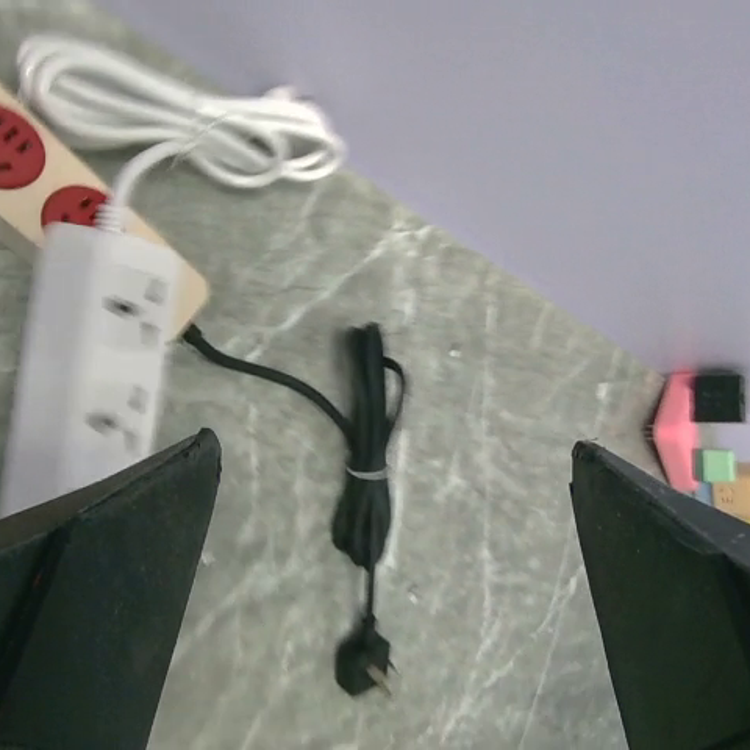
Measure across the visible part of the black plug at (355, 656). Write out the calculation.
True size ≈ 3.5 cm
Edge pixels: (336, 656), (388, 656)
Size in pixels = 388 − 336 = 52 px
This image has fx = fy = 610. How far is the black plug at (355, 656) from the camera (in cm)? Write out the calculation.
Distance = focal length × true size / size in pixels = 610 × 3.5 / 52 = 41.1 cm
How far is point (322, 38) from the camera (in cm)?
32.2
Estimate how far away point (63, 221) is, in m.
0.29
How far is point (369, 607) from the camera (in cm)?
43.0
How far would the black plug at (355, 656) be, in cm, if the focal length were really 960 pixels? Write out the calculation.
Distance = focal length × true size / size in pixels = 960 × 3.5 / 52 = 64.6 cm
